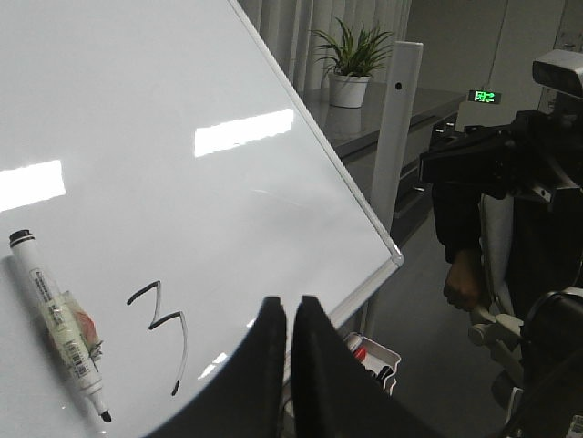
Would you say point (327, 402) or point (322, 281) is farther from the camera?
point (322, 281)

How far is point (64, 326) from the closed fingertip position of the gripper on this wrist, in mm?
231

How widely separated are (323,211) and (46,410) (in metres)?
0.37

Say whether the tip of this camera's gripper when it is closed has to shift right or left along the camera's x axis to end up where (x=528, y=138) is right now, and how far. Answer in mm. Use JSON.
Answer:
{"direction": "right", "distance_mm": 194}

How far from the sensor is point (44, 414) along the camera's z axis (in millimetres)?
278

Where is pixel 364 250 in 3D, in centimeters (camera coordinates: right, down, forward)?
(9.8, 6.7, 60.3)

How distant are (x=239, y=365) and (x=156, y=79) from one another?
17.55 inches

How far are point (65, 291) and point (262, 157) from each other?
0.29m

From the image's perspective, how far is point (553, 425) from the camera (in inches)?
18.26

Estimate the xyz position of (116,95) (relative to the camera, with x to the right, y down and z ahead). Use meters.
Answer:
(-0.167, -0.100, 0.429)

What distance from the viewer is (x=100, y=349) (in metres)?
0.32

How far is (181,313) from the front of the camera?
1.222ft

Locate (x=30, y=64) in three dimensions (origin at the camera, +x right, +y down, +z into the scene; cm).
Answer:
(-21.9, -11.4, 37.9)

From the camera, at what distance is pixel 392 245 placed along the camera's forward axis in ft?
2.13

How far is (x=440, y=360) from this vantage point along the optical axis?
164.7 centimetres

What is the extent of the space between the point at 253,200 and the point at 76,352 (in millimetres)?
248

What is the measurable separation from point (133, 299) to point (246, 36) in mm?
440

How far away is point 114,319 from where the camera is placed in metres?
0.33

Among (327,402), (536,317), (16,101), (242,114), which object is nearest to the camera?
(327,402)

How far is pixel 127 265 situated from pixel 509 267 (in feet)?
2.84

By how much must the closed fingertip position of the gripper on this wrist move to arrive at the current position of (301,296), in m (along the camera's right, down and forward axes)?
(0.010, 0.067, 0.358)

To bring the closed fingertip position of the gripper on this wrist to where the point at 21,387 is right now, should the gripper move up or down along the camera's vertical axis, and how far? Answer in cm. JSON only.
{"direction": "down", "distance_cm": 8.1}

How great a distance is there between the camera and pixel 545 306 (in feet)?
1.53

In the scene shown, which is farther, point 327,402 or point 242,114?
point 242,114

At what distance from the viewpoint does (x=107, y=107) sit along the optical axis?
1.366 ft

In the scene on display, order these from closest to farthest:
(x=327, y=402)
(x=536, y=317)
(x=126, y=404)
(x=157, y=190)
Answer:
1. (x=327, y=402)
2. (x=126, y=404)
3. (x=157, y=190)
4. (x=536, y=317)
